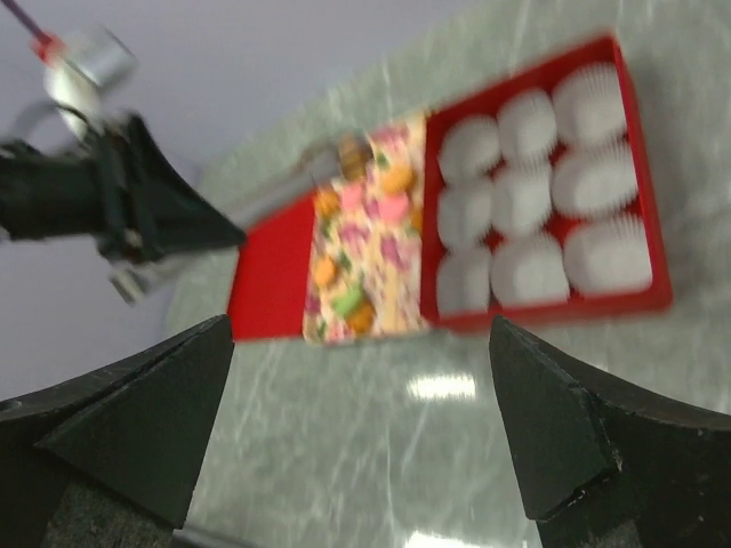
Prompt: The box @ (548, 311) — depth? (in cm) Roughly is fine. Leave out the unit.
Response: 36

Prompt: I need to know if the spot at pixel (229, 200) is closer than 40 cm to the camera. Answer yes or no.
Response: no

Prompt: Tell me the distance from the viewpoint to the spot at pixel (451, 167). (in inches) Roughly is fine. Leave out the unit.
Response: 20

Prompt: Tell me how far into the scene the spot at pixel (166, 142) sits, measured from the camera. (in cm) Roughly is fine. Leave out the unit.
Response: 97

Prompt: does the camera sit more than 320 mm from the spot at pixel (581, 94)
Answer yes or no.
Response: yes

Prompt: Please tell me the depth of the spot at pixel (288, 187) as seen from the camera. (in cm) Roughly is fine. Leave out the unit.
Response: 40

